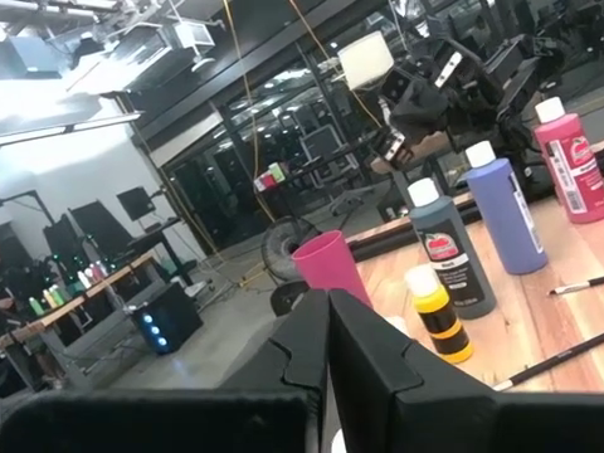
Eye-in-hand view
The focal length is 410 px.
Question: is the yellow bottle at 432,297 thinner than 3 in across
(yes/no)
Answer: Yes.

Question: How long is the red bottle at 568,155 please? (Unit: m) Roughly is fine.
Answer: 0.16 m.

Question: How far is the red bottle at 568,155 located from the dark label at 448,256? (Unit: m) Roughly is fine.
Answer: 0.21 m.

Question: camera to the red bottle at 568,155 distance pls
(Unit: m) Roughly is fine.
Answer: 0.49 m.

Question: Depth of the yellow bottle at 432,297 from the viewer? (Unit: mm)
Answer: 398 mm.

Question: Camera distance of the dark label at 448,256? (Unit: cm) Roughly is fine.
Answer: 44 cm.

